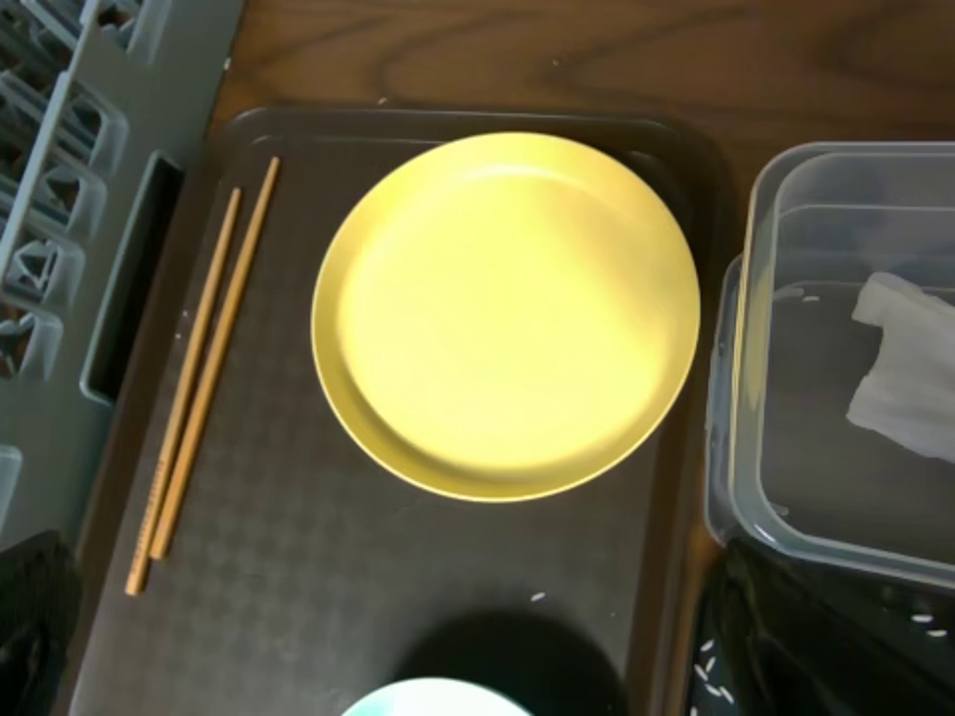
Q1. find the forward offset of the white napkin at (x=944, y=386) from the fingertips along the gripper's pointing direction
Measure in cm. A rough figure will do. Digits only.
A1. 15

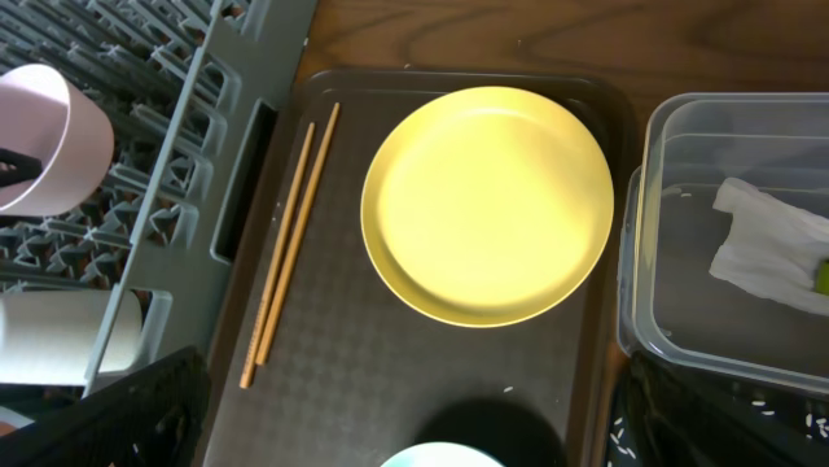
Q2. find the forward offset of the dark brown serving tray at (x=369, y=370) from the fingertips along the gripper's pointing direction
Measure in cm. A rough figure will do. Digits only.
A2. 18

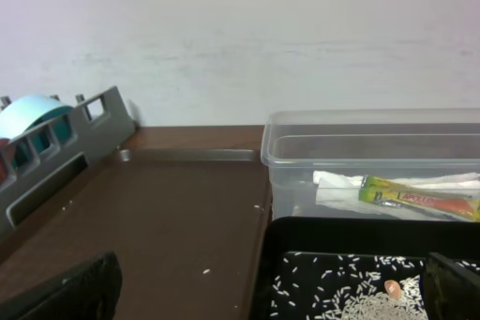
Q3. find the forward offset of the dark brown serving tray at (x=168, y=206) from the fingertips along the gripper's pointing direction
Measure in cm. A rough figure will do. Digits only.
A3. 27

